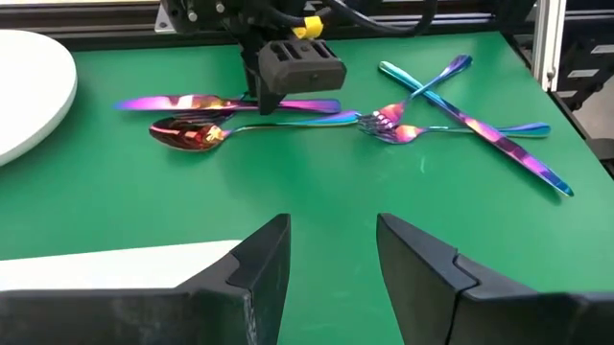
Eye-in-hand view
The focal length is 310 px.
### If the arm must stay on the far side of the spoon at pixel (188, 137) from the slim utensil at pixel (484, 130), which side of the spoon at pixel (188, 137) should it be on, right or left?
Left.

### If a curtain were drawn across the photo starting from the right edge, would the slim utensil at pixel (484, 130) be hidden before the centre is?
Yes.

